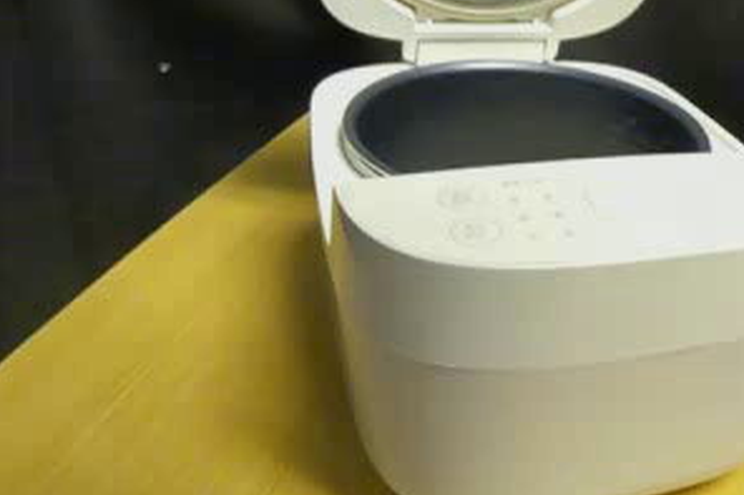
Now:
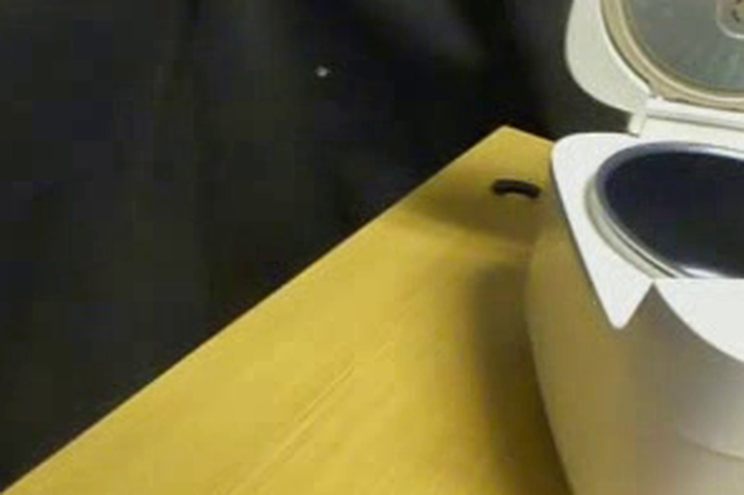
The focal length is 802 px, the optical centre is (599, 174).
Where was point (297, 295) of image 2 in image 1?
[118, 278]
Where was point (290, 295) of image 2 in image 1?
[111, 279]
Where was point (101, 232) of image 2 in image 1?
out of view
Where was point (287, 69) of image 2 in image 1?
[126, 69]
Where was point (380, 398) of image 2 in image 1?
[191, 365]
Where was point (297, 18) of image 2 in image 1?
[126, 18]
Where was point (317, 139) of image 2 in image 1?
[169, 135]
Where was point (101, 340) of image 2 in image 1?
hidden
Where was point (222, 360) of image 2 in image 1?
[44, 349]
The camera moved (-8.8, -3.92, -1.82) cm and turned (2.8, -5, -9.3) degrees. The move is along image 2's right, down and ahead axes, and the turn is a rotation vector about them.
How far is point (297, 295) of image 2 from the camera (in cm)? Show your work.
Same point in image 1: (118, 278)
Lens distortion: too large to triangulate
Depth by eye ≈ 50.4 cm
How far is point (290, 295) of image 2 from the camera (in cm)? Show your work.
Same point in image 1: (111, 279)
Lens distortion: too large to triangulate
Depth by eye ≈ 50.1 cm
